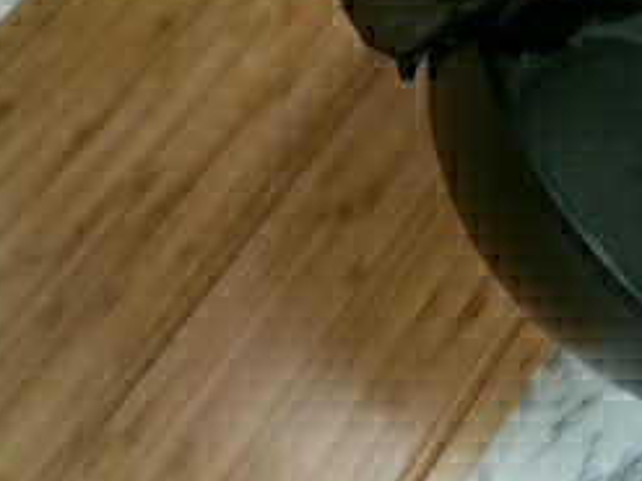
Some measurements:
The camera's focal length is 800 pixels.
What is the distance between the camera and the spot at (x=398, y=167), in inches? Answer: Roughly 14.9 in.
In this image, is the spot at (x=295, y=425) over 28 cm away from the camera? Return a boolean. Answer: True
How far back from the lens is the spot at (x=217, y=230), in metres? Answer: It's roughly 0.365 m from the lens.
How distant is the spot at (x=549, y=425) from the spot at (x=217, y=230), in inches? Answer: Approximately 6.9 in.
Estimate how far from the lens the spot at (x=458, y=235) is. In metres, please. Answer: 0.376 m from the camera.
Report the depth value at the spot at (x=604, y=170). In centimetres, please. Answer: Around 23.6 cm.
